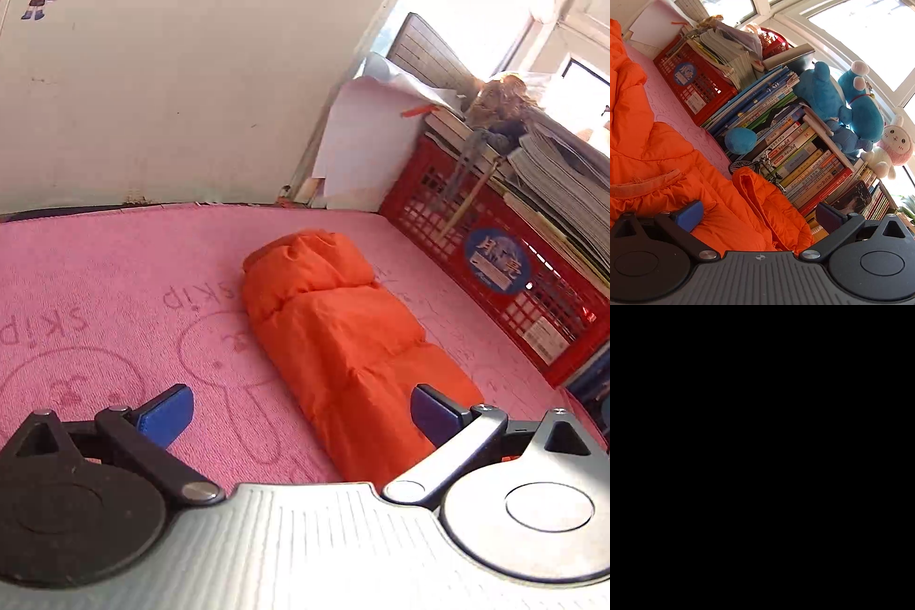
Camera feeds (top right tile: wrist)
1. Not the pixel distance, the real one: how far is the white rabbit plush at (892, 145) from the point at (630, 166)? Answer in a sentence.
The vector from the white rabbit plush at (892, 145) to the point at (630, 166) has a length of 0.635m.
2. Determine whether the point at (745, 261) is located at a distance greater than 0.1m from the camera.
no
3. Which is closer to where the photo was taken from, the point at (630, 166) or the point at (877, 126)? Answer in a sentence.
In the depth comparison of the point at (630, 166) and the point at (877, 126), the closer one is the point at (630, 166).
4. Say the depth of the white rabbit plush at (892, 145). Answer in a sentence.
The white rabbit plush at (892, 145) lies at roughly 0.461m from the camera.
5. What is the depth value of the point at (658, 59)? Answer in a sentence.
The point at (658, 59) is at a depth of 0.487m.
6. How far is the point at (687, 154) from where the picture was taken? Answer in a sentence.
The range from the camera to the point at (687, 154) is 0.194m.
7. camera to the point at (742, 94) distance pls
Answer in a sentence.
Relative to the camera, the point at (742, 94) sits at a depth of 0.447m.
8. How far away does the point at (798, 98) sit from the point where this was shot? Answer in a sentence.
The distance from the camera to the point at (798, 98) is 0.448m.
